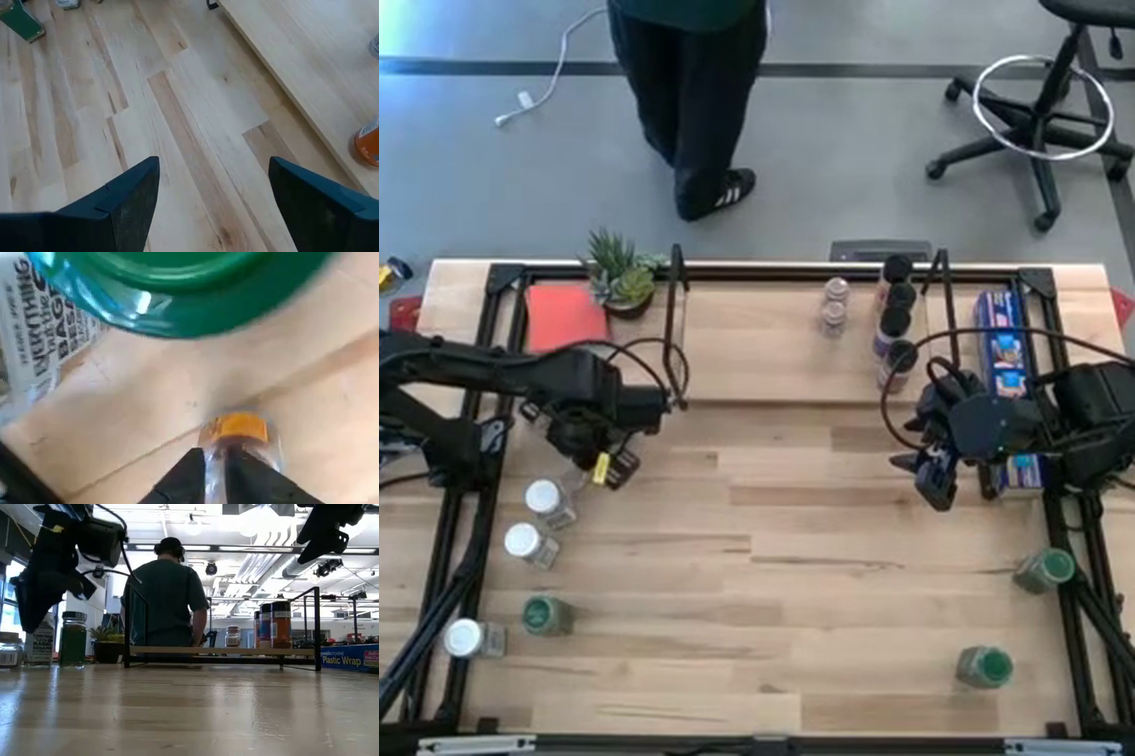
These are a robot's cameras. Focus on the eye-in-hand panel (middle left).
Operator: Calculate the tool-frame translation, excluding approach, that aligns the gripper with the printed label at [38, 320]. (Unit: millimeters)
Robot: Left by 54 millimeters, up by 46 millimeters.
